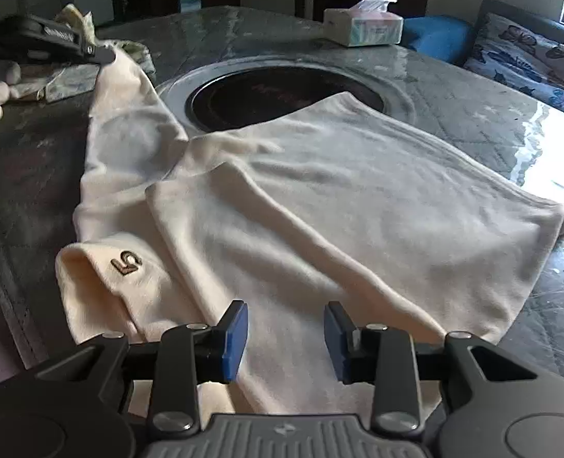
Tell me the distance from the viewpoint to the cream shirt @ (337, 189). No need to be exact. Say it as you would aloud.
twenty-nine centimetres
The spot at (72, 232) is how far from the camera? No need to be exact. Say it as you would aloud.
twenty-six centimetres
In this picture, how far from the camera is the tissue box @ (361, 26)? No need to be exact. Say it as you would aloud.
fifty-seven centimetres
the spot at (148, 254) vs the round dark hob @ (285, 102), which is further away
the round dark hob @ (285, 102)
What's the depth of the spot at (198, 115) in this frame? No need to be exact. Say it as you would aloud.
forty centimetres
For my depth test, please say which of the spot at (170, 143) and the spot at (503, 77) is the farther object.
the spot at (503, 77)
